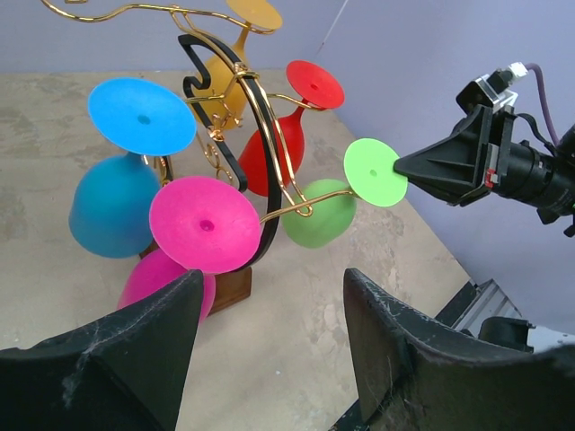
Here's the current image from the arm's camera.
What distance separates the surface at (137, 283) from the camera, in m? approx. 0.285 meters
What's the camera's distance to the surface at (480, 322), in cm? approx. 71.3 centimeters
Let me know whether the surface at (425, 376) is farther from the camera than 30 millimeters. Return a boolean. true
